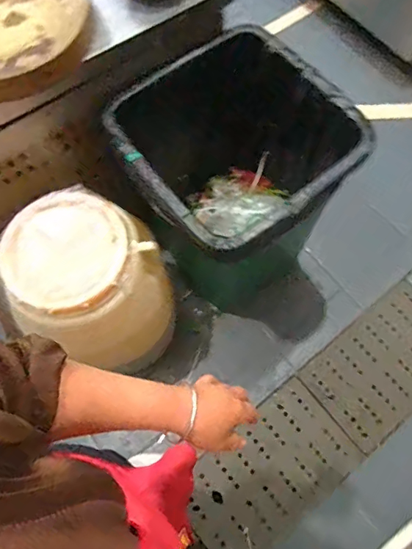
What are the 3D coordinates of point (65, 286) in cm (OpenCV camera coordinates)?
(-27.9, 2.4, 92.8)

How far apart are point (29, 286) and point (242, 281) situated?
0.726m

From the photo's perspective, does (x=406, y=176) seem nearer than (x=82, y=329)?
No

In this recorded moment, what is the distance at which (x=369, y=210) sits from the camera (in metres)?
1.452

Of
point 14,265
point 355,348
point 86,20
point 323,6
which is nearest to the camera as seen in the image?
point 86,20

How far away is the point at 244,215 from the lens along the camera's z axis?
124.4cm

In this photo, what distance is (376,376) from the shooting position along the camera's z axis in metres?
1.390

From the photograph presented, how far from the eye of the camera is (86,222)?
0.960 meters

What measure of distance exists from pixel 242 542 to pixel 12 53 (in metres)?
1.253

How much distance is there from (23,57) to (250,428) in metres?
1.100

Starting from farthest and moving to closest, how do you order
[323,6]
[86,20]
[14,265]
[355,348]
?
[323,6] → [355,348] → [14,265] → [86,20]

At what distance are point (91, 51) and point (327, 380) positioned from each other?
3.585 ft

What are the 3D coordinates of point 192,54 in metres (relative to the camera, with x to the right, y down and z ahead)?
(-0.029, -0.495, 1.013)

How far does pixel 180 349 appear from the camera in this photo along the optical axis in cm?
148.1

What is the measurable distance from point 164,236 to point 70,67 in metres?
0.588

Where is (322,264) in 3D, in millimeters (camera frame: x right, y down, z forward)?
(378, -33, 1477)

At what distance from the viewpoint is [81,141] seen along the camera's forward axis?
1.043 m

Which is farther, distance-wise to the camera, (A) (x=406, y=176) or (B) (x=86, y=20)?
(A) (x=406, y=176)

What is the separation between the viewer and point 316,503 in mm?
1273

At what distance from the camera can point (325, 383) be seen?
139.2 cm

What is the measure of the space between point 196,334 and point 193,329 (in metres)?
0.021

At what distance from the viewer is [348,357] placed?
141.6 centimetres

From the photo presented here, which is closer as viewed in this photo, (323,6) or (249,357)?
(249,357)
